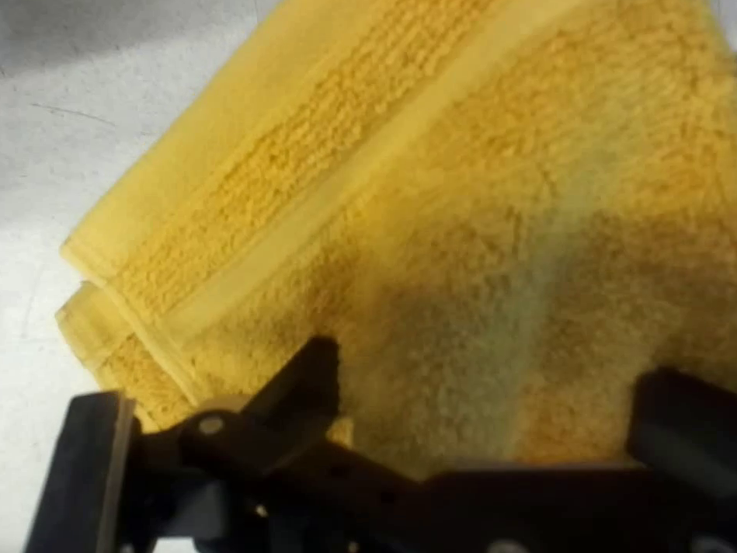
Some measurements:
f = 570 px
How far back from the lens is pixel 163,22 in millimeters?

905 millimetres

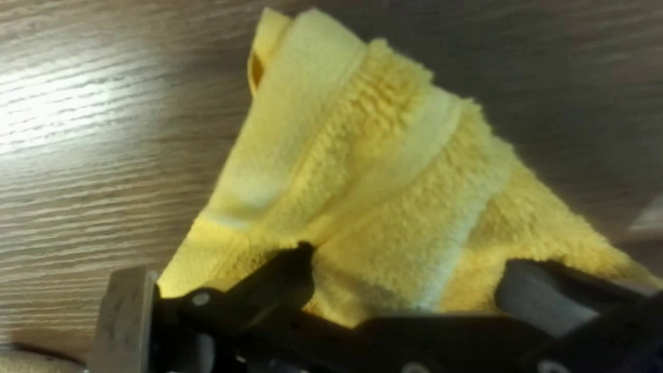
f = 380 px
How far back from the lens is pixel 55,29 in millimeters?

107 millimetres

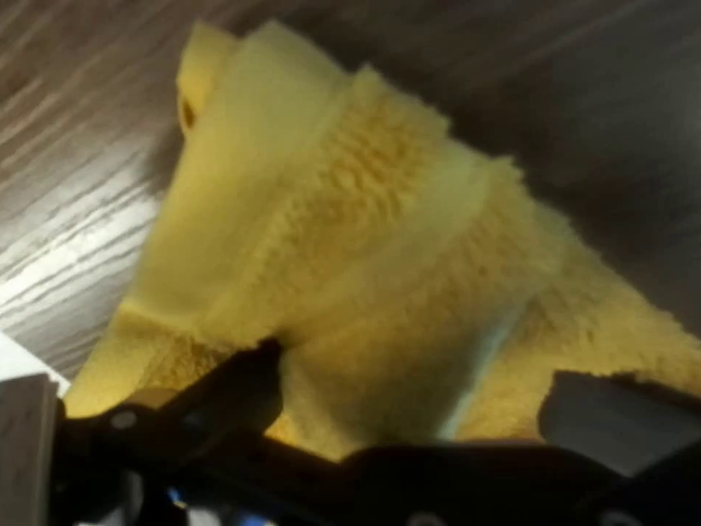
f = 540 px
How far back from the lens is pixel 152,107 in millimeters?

109 millimetres

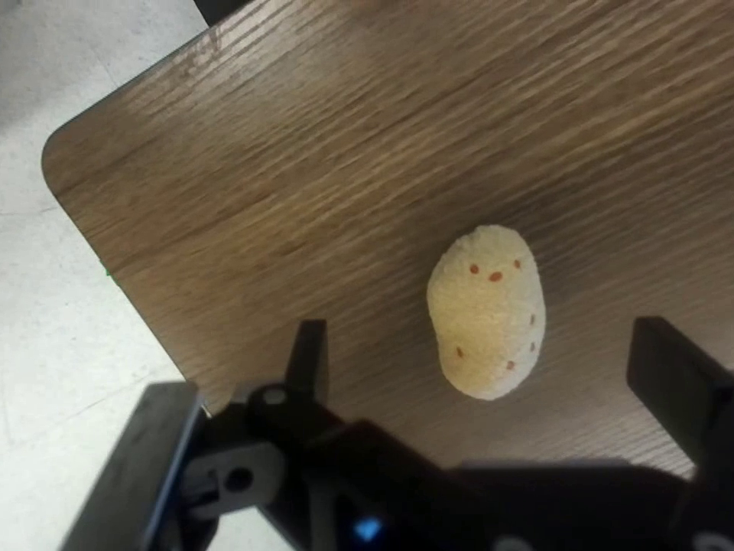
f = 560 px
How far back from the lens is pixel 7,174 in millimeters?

968 millimetres

